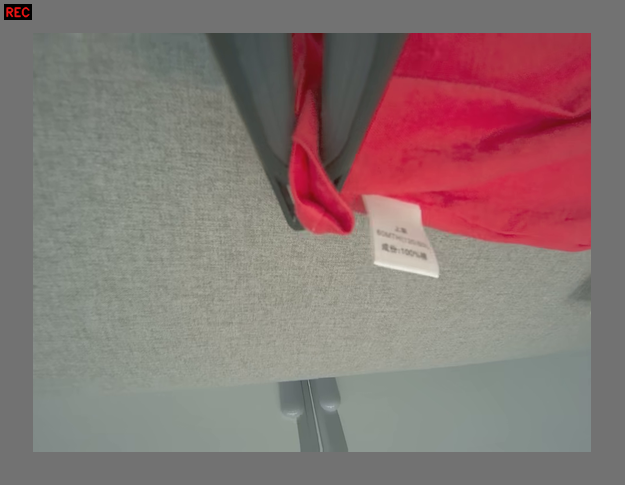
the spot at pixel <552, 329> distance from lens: 0.242 m
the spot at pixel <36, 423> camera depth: 0.418 m
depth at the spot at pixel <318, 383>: 0.533 m
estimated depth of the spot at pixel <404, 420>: 0.498 m
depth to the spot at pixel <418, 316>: 0.198 m
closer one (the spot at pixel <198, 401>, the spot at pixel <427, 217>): the spot at pixel <427, 217>
